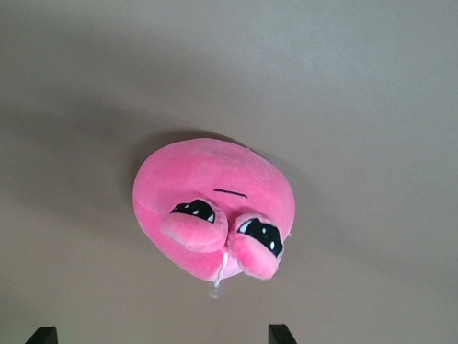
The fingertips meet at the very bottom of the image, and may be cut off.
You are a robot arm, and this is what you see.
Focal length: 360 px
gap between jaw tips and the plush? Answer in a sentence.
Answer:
From the fingertips, the distance to the plush comes to 18.0 centimetres.
